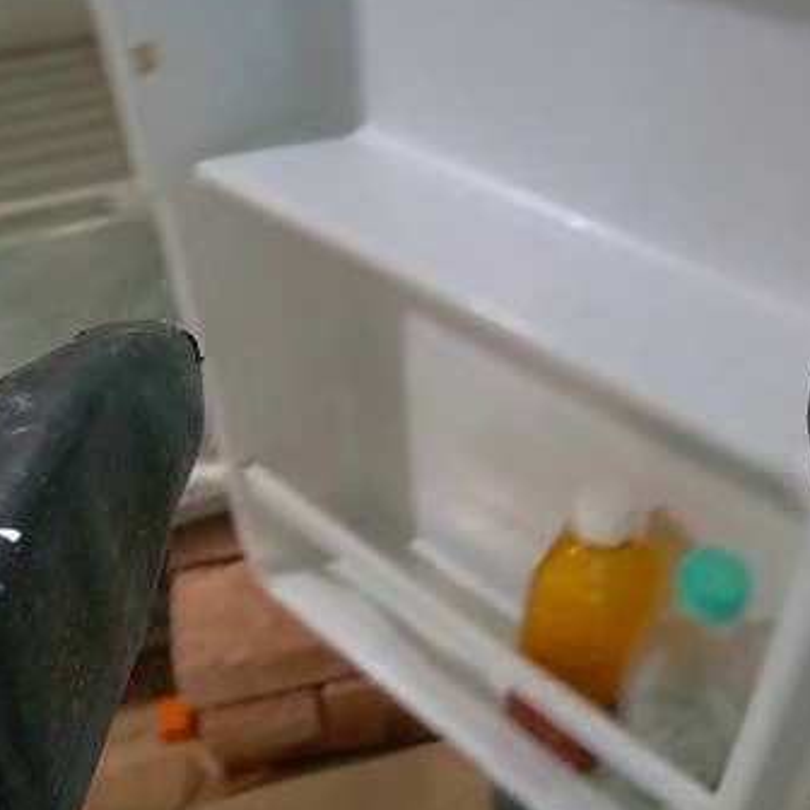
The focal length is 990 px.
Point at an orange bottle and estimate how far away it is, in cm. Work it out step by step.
Position in the image: (594, 611)
Edge pixels: (533, 567), (653, 619)
Span in the image = sqrt((653 - 533)**2 + (619 - 567)**2) = 131 px
Physical span ~ 6.2 cm
Depth = focal length * physical span / span in the image = 990 * 6.2 / 131 = 46.9 cm
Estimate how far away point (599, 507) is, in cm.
45.7
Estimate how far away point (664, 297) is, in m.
0.369
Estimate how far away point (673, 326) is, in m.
0.355
